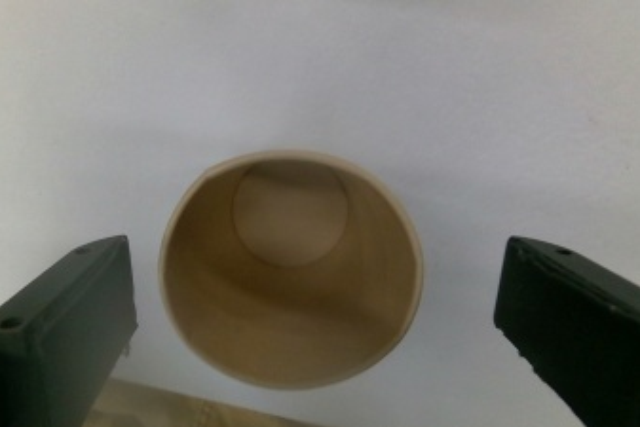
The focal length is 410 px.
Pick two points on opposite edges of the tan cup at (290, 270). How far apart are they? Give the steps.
Actual span ≈ 7.2 cm
Edges: (162, 270), (422, 270)
Span in the image = 422 - 162 = 260 px
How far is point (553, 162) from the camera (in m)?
0.181
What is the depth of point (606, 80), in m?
0.171
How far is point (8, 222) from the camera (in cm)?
19.9
